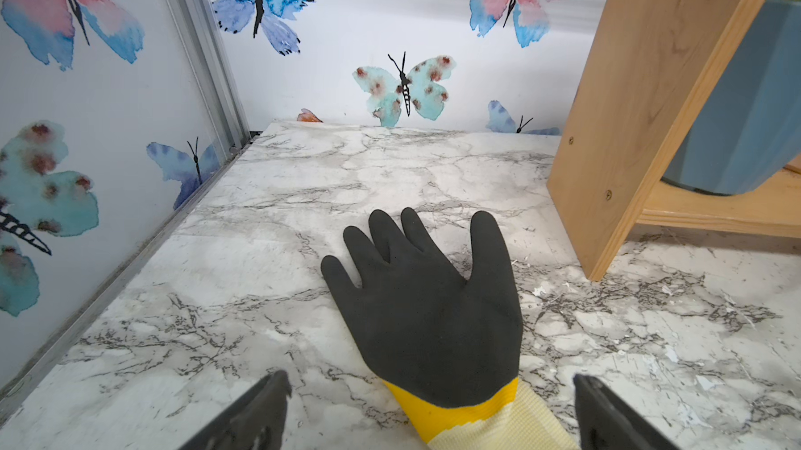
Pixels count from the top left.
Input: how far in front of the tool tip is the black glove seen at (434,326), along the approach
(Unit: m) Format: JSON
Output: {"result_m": 0.091}
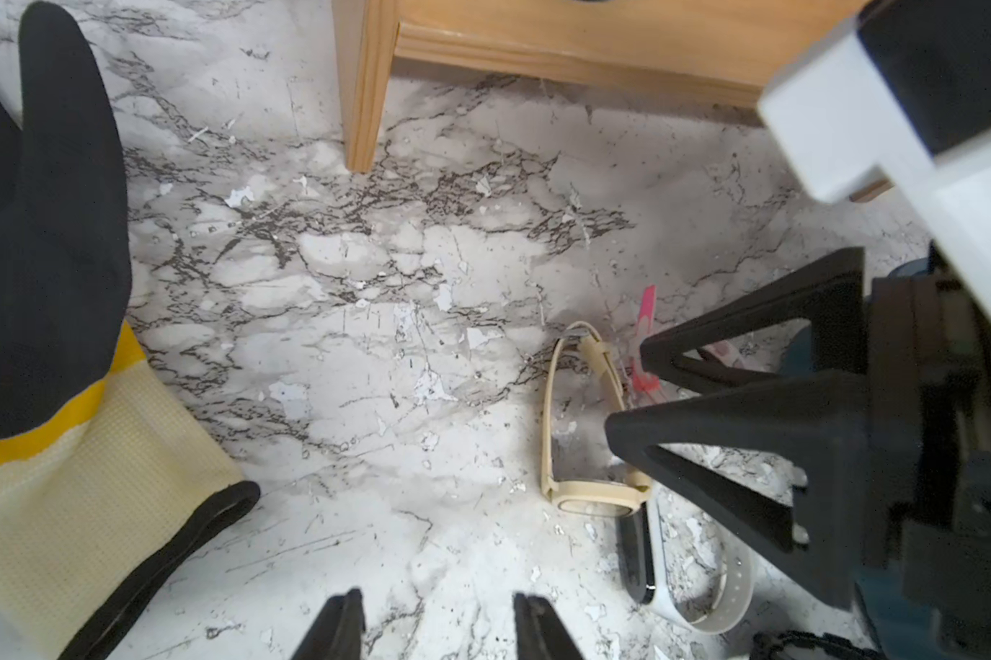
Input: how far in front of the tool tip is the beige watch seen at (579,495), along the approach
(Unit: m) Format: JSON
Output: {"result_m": 0.082}
